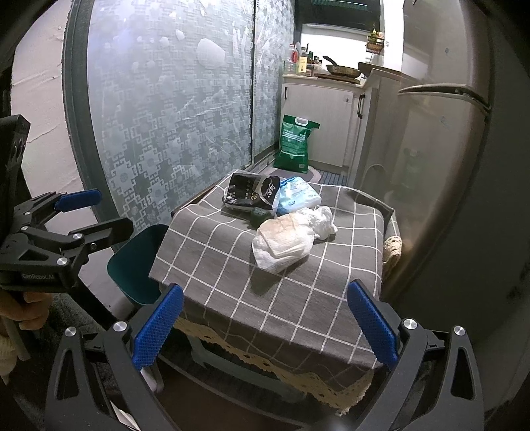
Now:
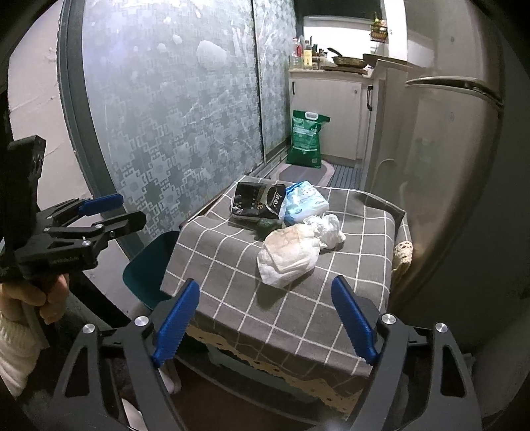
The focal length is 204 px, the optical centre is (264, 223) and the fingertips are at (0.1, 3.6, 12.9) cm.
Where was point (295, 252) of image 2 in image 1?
[290, 238]
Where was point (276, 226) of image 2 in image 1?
[269, 217]
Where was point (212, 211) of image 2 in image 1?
[204, 200]
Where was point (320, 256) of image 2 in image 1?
[314, 245]
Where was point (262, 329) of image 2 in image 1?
[256, 316]
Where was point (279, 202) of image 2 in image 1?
[273, 193]
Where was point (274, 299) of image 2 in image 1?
[269, 285]
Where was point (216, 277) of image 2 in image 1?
[208, 263]
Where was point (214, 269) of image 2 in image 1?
[206, 255]
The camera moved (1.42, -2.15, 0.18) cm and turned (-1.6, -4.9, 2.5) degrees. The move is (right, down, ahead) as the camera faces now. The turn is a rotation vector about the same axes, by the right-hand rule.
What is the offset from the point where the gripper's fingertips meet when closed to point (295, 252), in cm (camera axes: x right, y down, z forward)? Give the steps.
In image 1: (290, 238)
Lens distortion: small
Corrected for the turn = (290, 238) rotated by (1.6, 4.9, -2.5) degrees = (308, 231)
Shift in y = 231 - 252 = -21 px
Pixels from centre = 231 - 223 = 8 px
Depth = (focal length · move down - pixels from centre · move ahead) / shift = (204 · (-2.15) - 8 · 0.18) / (-21) = (-438.6 - 1.44) / (-21) = -440.04 / (-21) = 21.0 cm
Right of the camera = (x - centre x) · depth / focal length = (295 - 264) · 21.0 / 204 = 3.2 cm
Down from the camera = (y - centre y) · depth / focal length = (252 - 223) · 21.0 / 204 = 3.0 cm
From the fingertips = (right, down, depth) - fingertips = (3.2, 3.0, 21.0) - (0.1, 3.6, 12.9) = (3.1, -0.6, 8.1) cm
Between the fingers? no
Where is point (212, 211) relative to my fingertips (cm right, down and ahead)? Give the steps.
In image 1: (204, 200)
Lens distortion: small
Corrected for the turn = (204, 200) rotated by (1.6, 4.9, -2.5) degrees = (221, 197)
Shift in y = 197 - 211 = -14 px
Pixels from centre = 197 - 223 = -26 px
Depth = (focal length · move down - pixels from centre · move ahead) / shift = (204 · (-2.15) - (-26) · 0.18) / (-14) = (-438.6 - (-4.68)) / (-14) = -433.92 / (-14) = 31.0 cm
Right of the camera ≈ -8.2 cm
Down from the camera ≈ -1.9 cm
From the fingertips = (right, down, depth) - fingertips = (-8.2, -1.9, 31.0) - (0.1, 3.6, 12.9) = (-8.3, -5.5, 18.1) cm
Between the fingers? no
